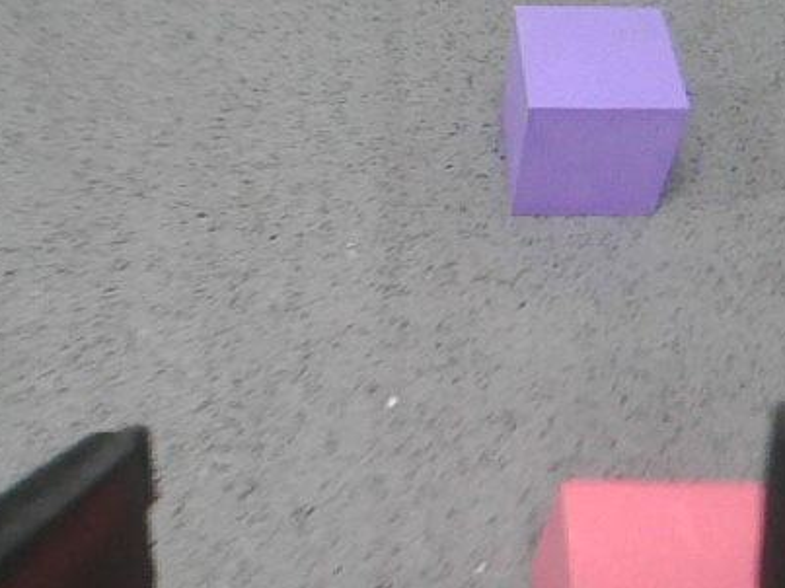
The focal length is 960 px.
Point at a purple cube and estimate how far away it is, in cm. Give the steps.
Position in the image: (595, 106)
Edge pixels: (596, 6), (596, 213)
Apparent size = 213 − 6 = 207 px
Real size ≈ 8.2 cm
Depth = focal length × real size / apparent size = 960 × 8.2 / 207 = 38.0 cm
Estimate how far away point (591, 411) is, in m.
0.34
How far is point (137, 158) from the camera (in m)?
0.41
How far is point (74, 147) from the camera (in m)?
0.41
